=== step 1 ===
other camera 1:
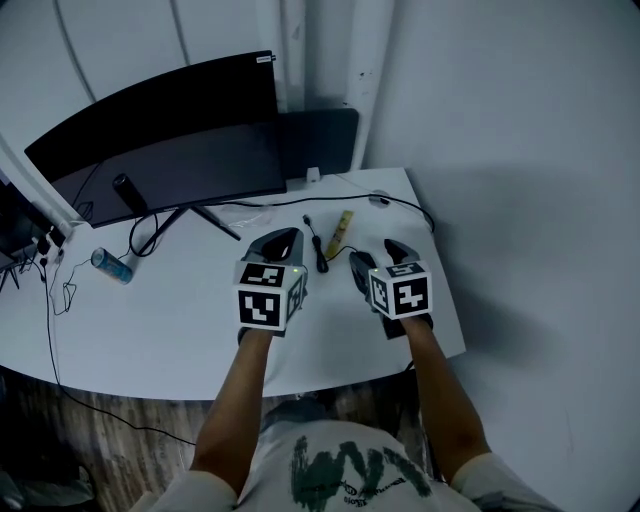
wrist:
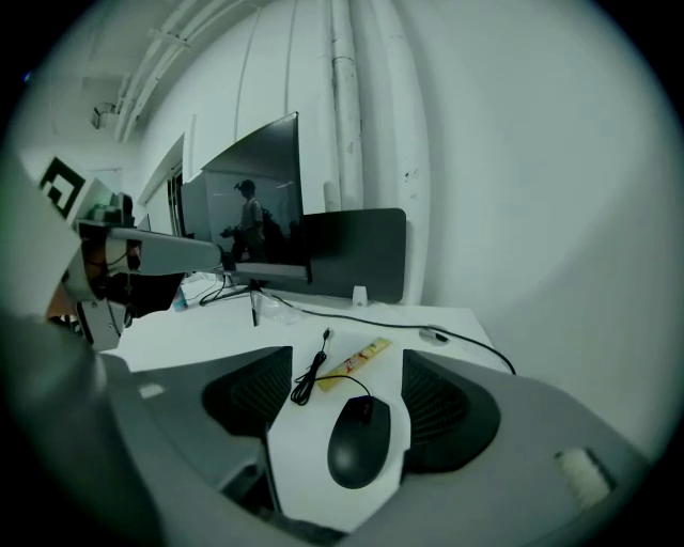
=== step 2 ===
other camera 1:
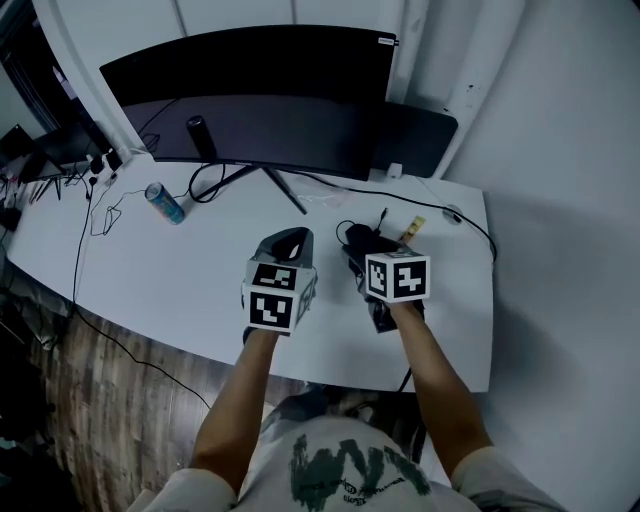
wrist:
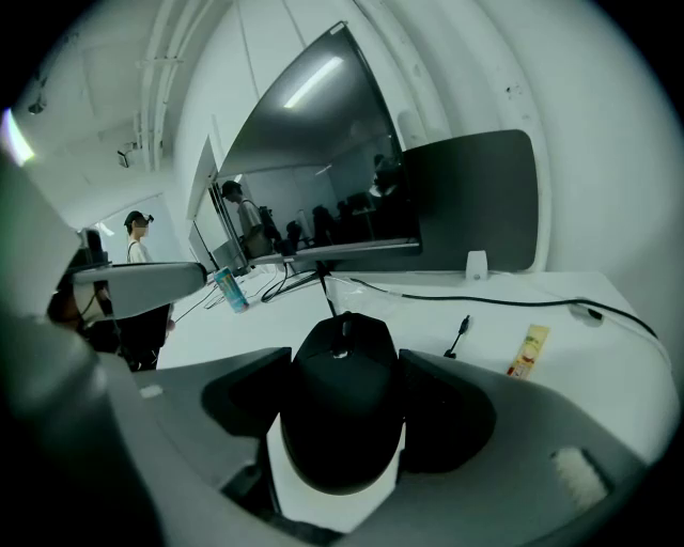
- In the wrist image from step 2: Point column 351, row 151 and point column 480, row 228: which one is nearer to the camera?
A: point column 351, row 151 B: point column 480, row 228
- A
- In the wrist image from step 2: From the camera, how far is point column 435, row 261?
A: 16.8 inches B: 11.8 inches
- B
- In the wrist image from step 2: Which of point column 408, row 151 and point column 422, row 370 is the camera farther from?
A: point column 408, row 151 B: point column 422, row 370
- A
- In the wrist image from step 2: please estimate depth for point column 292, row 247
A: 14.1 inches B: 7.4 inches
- A
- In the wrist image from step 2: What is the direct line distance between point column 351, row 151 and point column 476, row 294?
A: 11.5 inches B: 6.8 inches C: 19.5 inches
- A
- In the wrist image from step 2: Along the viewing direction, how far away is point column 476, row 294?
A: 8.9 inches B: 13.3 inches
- A
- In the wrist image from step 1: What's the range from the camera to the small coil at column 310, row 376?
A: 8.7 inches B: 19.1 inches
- A
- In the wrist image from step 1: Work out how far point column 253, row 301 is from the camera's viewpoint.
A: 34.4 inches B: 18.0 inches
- B
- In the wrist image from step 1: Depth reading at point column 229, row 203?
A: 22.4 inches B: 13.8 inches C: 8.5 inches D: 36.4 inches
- B
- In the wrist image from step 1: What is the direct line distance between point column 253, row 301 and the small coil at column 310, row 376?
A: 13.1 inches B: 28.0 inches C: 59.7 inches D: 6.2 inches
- A
